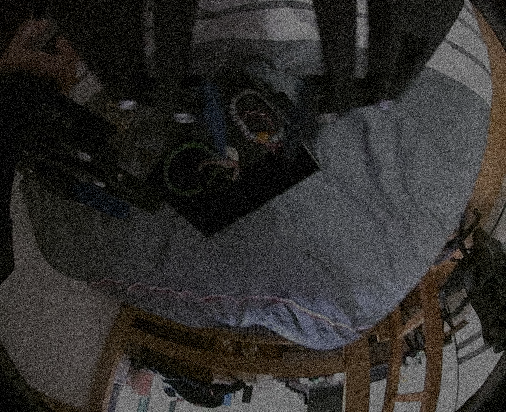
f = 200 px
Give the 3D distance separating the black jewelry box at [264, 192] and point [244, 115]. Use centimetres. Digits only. 9.5
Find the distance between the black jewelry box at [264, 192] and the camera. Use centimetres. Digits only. 21.9
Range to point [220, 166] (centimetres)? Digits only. 25.6
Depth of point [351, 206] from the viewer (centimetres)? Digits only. 25.0
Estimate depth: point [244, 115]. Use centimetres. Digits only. 21.6
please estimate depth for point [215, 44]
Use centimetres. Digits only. 15.1
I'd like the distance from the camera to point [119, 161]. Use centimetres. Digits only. 25.8
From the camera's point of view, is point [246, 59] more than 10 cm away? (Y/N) Y.
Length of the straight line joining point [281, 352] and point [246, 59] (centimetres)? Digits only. 180.6
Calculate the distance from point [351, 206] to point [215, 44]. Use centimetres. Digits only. 26.4
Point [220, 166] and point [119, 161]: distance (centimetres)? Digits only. 17.5
